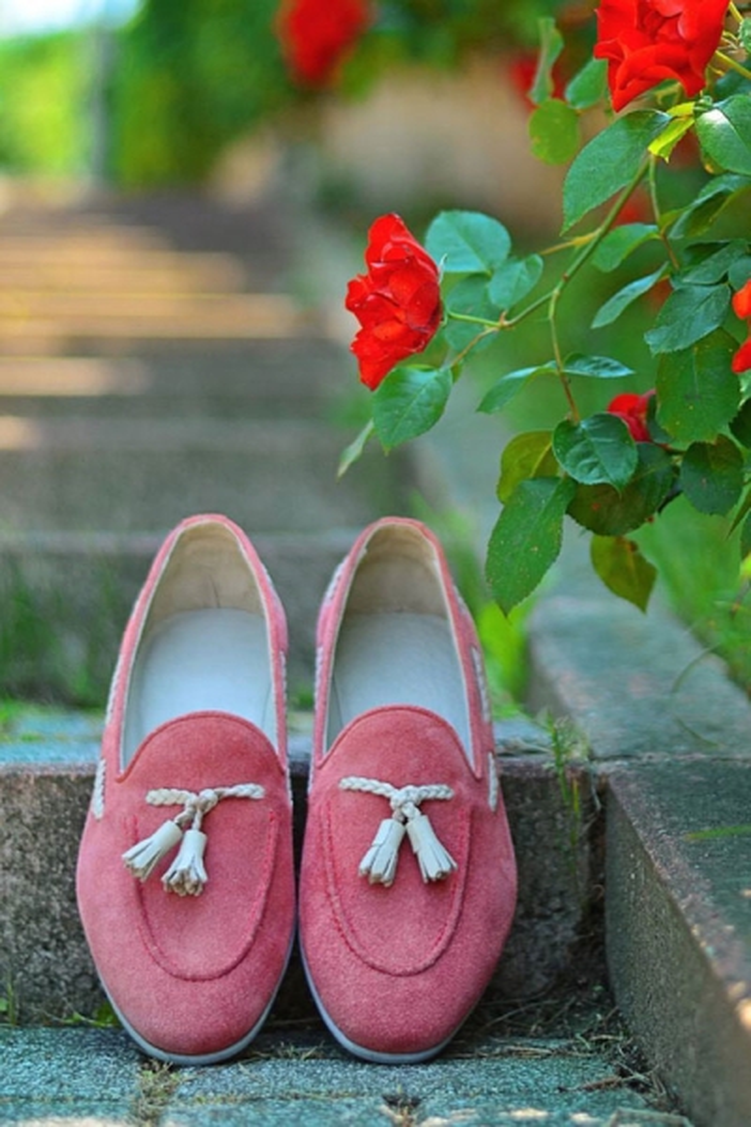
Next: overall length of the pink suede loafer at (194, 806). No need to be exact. I'd put the pink suede loafer at (194, 806) at 24 centimetres.
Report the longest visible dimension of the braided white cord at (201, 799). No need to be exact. close to 5 centimetres
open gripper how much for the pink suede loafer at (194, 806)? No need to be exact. About 8 centimetres, judging by the image.
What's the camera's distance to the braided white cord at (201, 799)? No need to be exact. That's 93 centimetres.
